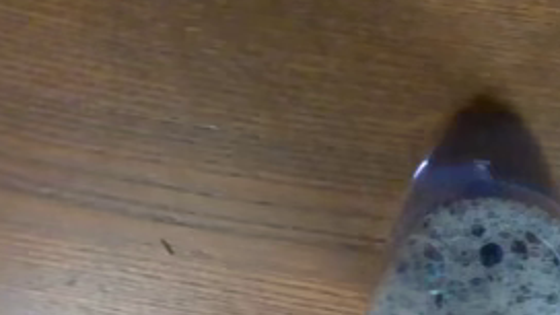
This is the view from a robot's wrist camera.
(1) Guess how far the surface at column 95, row 215 is from the lens. Answer in a sentence.
Solution: From the lens, the surface at column 95, row 215 is about 23.9 cm away.
(2) Based on this photo, what's the distance between the surface at column 250, row 256 and the surface at column 258, row 60? Answer in a sentence.
Solution: In the real scene, the surface at column 250, row 256 and the surface at column 258, row 60 are separated by 6.4 cm, point to point.
(3) Distance from camera: which is greater, the surface at column 258, row 60 or the surface at column 534, row 281? Answer in a sentence.
Solution: Between the surface at column 258, row 60 and the surface at column 534, row 281, the greater distance from the camera belongs to the surface at column 258, row 60.
(4) What's the distance to the surface at column 21, row 190 from the camera position? Answer in a sentence.
Solution: Along the camera's viewing axis, the surface at column 21, row 190 is 24.4 cm out.
(5) Give me the range from the camera to the surface at column 250, row 256. Answer in a sentence.
Solution: The camera depth at the surface at column 250, row 256 is 22.8 cm.
(6) Give the depth of the surface at column 159, row 60 relative to the camera. Answer in a sentence.
Solution: The camera sees the surface at column 159, row 60 at a depth of 22.1 cm.
